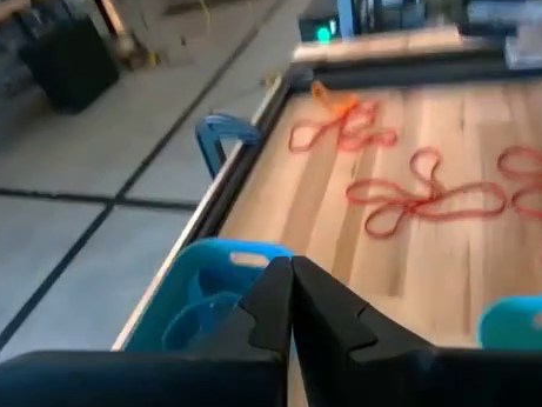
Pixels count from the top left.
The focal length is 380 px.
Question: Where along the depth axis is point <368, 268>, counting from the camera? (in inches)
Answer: 12.7

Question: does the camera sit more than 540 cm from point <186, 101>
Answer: no

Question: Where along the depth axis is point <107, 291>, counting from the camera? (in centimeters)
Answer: 154.8

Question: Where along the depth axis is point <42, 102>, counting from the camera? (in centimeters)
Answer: 340.9

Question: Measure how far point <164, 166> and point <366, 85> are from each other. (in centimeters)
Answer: 178.7

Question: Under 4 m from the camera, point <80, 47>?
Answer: yes

